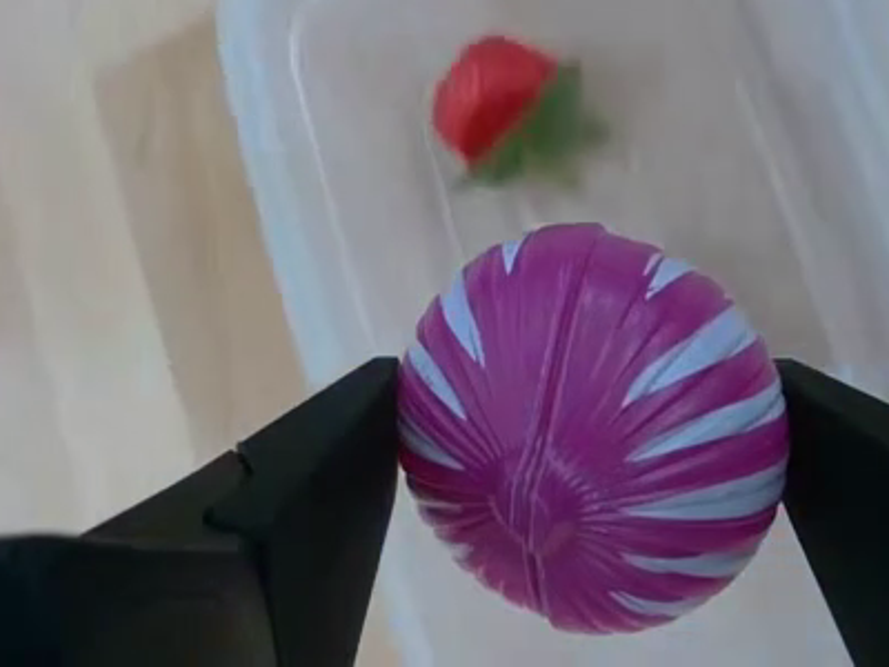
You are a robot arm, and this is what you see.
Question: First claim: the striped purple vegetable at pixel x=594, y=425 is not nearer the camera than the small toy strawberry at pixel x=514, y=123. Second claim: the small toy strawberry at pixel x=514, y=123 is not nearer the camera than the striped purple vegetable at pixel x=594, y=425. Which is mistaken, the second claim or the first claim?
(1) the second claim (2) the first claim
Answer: (2) the first claim

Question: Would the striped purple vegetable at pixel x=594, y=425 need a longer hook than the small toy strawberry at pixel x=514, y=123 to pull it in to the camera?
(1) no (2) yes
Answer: (1) no

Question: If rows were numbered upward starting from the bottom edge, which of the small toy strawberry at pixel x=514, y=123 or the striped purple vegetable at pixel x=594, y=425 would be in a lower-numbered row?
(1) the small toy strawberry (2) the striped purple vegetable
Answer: (2) the striped purple vegetable

